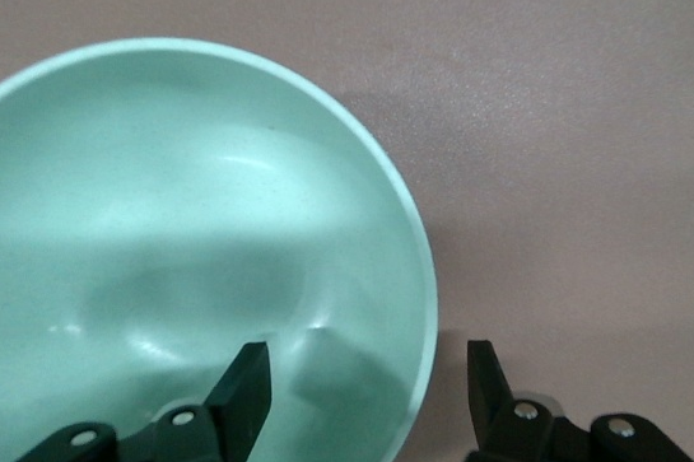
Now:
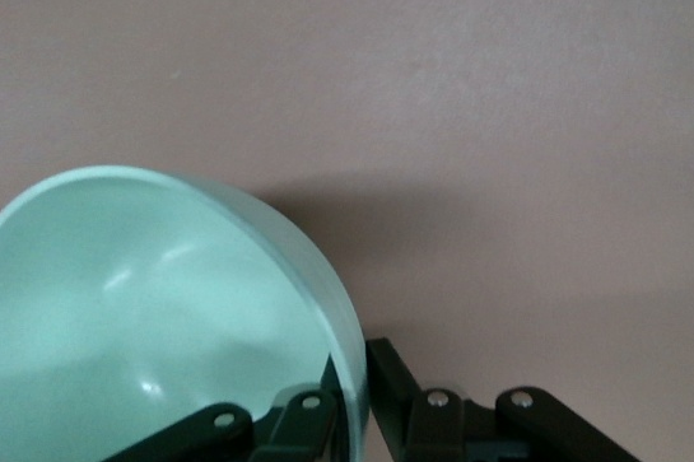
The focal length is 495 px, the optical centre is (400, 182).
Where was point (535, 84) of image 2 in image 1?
[526, 68]
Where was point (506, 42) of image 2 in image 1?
[490, 20]
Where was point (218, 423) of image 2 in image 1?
on the gripper
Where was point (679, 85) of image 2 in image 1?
[690, 69]
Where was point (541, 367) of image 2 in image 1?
hidden
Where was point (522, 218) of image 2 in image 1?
[516, 223]
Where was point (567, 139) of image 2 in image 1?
[565, 130]
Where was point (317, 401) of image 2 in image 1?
on the gripper
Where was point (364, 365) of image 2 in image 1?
on the gripper
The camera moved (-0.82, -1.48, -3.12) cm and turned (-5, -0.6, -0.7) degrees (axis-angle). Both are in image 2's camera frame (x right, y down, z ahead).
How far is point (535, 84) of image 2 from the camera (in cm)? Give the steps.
Match in image 1: (526, 68)
Lens distortion: small
Corrected for the turn = (526, 68) rotated by (5, 0.6, 0.7) degrees = (536, 23)
Parallax in y = 23 - 84 = -61 px
Pixels from centre = 23 - 182 = -159 px
Depth = (focal length * move down - pixels from centre * move ahead) / parallax = (495 * (-1.48) - (-159) * (-3.12)) / (-61) = (-732.6 - 496.08) / (-61) = -1228.68 / (-61) = 20.1 cm
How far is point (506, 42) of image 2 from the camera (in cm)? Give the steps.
Match in image 1: (490, 20)
Lens distortion: small
Corrected for the turn = (490, 20) rotated by (5, 0.6, 0.7) degrees = (501, -29)
Parallax in y = -29 - 42 = -71 px
Pixels from centre = -29 - 182 = -211 px
Depth = (focal length * move down - pixels from centre * move ahead) / parallax = (495 * (-1.48) - (-211) * (-3.12)) / (-71) = (-732.6 - 658.32) / (-71) = -1390.92 / (-71) = 19.6 cm
